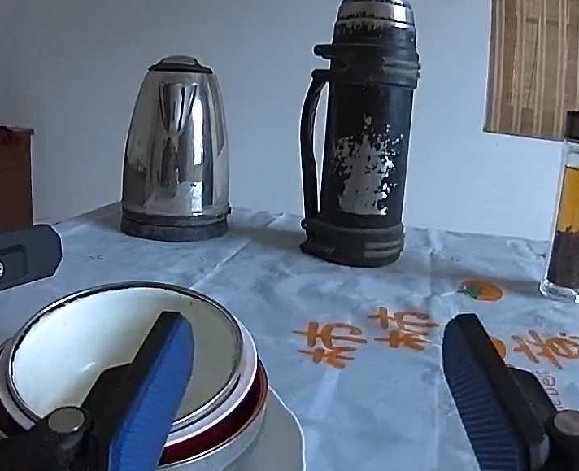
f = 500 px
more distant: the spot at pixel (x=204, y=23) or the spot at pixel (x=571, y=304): The spot at pixel (x=204, y=23)
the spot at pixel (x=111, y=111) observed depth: 2.17 m
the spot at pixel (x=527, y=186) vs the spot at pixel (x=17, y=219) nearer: The spot at pixel (x=527, y=186)
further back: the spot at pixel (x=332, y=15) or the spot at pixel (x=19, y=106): The spot at pixel (x=19, y=106)
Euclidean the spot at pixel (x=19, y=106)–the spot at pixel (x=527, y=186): 2.48 m
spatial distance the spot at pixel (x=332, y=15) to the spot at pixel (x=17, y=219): 1.86 m
